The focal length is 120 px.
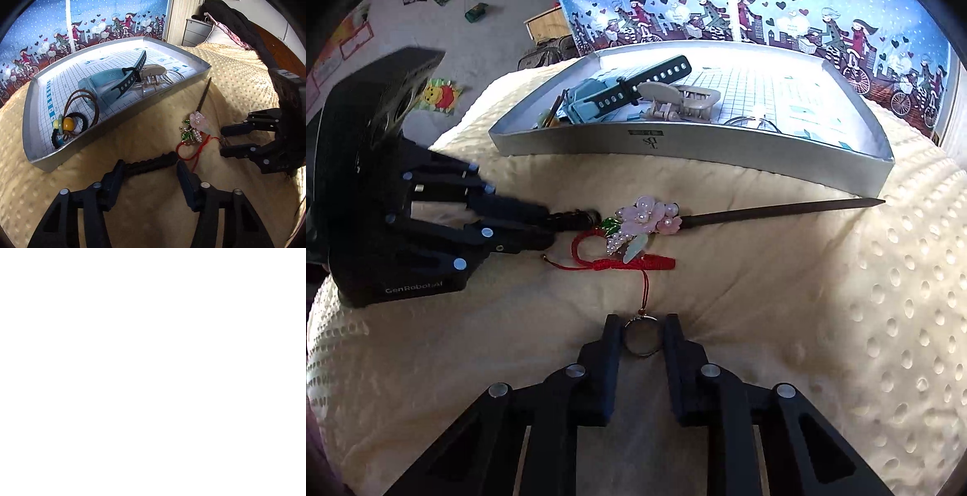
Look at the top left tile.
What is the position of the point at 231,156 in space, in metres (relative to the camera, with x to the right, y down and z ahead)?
(0.106, 0.031, 0.126)

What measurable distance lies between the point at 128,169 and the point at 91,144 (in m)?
0.05

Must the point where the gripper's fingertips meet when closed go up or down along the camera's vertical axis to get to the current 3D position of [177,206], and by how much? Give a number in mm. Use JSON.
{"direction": "down", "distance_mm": 37}

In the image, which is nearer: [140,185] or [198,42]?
[140,185]

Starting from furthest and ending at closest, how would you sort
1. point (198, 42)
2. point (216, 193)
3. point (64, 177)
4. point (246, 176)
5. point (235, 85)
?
point (198, 42) → point (235, 85) → point (246, 176) → point (64, 177) → point (216, 193)

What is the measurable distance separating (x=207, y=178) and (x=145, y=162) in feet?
0.24

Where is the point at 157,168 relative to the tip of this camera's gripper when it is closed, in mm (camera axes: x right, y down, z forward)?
(7, 1, -17)

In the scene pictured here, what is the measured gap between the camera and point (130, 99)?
6.33 inches

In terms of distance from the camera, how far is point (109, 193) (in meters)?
0.07

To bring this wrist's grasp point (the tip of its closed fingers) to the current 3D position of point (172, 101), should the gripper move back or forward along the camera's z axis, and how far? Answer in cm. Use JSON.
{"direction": "forward", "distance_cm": 4.0}

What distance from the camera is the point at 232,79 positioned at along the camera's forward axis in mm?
248

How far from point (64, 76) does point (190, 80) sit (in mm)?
259

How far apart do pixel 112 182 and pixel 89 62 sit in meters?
0.27

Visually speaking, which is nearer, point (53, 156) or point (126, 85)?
point (53, 156)

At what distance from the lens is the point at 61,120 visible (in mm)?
109

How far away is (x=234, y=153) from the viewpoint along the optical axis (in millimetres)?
122

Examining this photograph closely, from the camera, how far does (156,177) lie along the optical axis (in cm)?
11.0

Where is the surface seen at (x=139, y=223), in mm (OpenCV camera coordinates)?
(-10, 80, 81)

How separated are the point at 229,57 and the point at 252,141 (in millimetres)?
681

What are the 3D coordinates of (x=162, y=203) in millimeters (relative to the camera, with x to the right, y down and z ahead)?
(11, 67, 97)

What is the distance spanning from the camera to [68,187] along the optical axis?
86 mm

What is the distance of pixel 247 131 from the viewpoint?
13.9 cm

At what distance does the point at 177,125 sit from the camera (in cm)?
15.0

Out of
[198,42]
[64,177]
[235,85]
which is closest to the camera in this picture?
[64,177]

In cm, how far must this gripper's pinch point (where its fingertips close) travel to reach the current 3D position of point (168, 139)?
3.5

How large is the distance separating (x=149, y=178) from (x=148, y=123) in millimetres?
65
